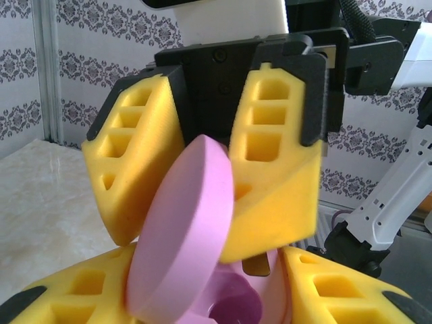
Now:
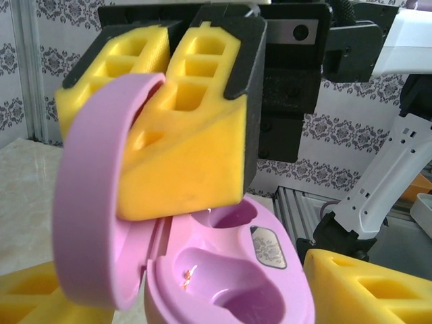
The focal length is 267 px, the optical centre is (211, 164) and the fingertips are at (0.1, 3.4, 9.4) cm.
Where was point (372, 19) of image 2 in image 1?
[392, 34]
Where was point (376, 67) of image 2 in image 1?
[395, 80]
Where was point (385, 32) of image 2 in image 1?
[406, 47]
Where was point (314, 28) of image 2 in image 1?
[333, 51]
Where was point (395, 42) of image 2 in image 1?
[416, 56]
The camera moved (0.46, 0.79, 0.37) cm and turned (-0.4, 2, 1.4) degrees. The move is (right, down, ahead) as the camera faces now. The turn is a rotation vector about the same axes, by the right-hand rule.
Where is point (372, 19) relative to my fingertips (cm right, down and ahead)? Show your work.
Same point in image 1: (392, 34)
Lens distortion: small, but the point shifts too little to triangulate reliably
Estimated depth ≈ 19.7 cm
Right of the camera ≈ 12.1 cm
Down from the camera ≈ -10.9 cm
From the fingertips = (right, down, depth) - fingertips = (12.1, -10.9, 19.7) - (0.1, 3.4, 9.4) = (12.0, -14.3, 10.3) cm
Between the fingers? no
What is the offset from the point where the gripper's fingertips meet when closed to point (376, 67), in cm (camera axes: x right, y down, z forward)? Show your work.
Same point in image 1: (395, 80)
Lens distortion: small, but the point shifts too little to triangulate reliably
Estimated depth ≈ 22.5 cm
Right of the camera ≈ 14.1 cm
Down from the camera ≈ -8.3 cm
From the fingertips = (right, down, depth) - fingertips = (14.1, -8.3, 22.5) - (0.1, 3.4, 9.4) = (14.0, -11.7, 13.1) cm
Between the fingers? no
